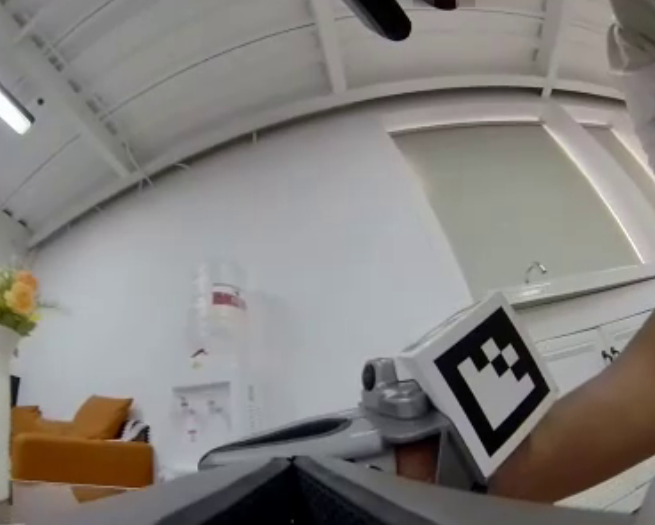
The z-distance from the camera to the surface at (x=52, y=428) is 0.874 meters.
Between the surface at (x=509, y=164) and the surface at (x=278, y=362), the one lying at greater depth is the surface at (x=509, y=164).
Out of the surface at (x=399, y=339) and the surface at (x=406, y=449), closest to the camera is the surface at (x=406, y=449).
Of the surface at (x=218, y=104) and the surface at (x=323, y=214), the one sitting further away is the surface at (x=218, y=104).
